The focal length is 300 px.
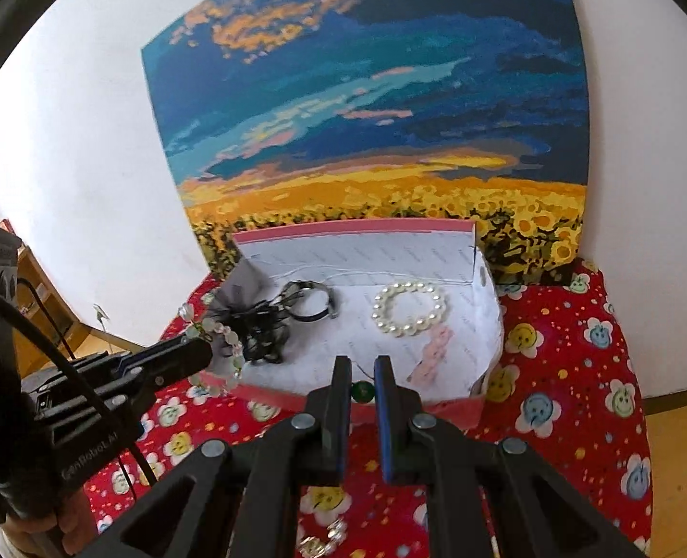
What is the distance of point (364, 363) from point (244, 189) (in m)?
0.236

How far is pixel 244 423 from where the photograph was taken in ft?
0.773

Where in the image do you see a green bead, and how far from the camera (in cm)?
(362,391), 11.5 cm

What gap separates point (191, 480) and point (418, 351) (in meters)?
0.222

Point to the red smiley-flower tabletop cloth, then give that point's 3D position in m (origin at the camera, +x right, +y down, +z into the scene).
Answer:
(566, 356), at (0.195, 0.067, 0.198)

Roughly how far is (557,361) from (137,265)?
829mm

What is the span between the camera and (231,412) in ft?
0.813

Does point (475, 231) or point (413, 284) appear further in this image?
point (413, 284)

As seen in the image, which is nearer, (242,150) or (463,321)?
(463,321)

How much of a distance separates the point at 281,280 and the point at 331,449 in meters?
0.316

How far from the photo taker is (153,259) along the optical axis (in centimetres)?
56.9

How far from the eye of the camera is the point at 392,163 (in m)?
0.256

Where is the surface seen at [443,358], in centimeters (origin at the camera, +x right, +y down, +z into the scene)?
(8.5, 6.8, 23.6)

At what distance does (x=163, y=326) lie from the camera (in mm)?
790

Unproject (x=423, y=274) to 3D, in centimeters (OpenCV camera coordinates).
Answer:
(8.5, -0.5, 30.7)

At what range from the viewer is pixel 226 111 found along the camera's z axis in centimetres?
26.9

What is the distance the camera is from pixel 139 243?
21.68 inches

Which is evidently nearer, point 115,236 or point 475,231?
point 475,231

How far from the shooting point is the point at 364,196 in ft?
0.933
